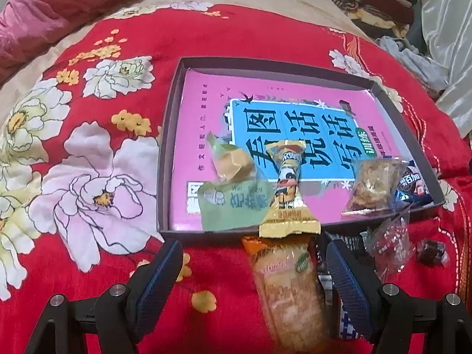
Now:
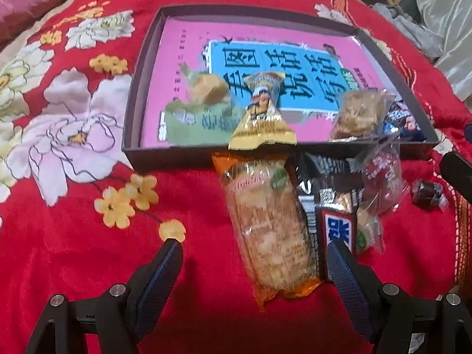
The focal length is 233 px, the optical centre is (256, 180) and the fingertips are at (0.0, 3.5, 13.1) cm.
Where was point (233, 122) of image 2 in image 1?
[259, 198]
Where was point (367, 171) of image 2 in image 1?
[379, 246]
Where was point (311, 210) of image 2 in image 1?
[329, 287]
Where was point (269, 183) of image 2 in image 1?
[294, 267]
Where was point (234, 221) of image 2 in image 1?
[261, 295]
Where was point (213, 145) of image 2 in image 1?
[244, 230]
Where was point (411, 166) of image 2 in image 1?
[418, 227]
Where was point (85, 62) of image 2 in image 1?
[106, 117]
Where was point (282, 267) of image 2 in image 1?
[301, 333]
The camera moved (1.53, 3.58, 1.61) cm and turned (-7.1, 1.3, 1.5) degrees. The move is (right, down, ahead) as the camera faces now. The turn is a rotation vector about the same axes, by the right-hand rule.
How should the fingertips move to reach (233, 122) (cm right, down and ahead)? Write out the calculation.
Match in image 1: (259, 198)
Lens distortion: small
With the camera's turn undone = (259, 198) rotated by (7.1, -1.3, -1.5) degrees = (254, 169)
Disparity in y = 169 − 122 = 47 px
Pixels from centre = 169 − 180 = -11 px
Depth = (focal length × move down − pixels from centre × move ahead) / disparity = (233 × 3.58 − (-11) × 1.61) / 47 = (834.14 − (-17.71)) / 47 = 851.85 / 47 = 18.1 cm
Right of the camera = (x − centre x) × depth / focal length = (233 − 256) × 18.1 / 233 = -1.8 cm
Down from the camera = (y − centre y) × depth / focal length = (122 − 180) × 18.1 / 233 = -4.5 cm
Offset = (right, down, depth) − fingertips = (-1.8, -4.5, 18.1) − (0.0, 3.5, 13.1) = (-1.8, -8.0, 5.0) cm
Would the fingertips close on that exact spot? no
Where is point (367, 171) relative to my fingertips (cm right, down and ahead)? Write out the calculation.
Match in image 1: (379, 246)
Lens distortion: too large to triangulate
Estimated depth ≈ 15.3 cm
Right of the camera ≈ 7.9 cm
Down from the camera ≈ -0.7 cm
Offset = (right, down, depth) − fingertips = (7.9, -0.7, 15.3) − (0.0, 3.5, 13.1) = (7.9, -4.2, 2.2) cm
Would the fingertips close on that exact spot? no
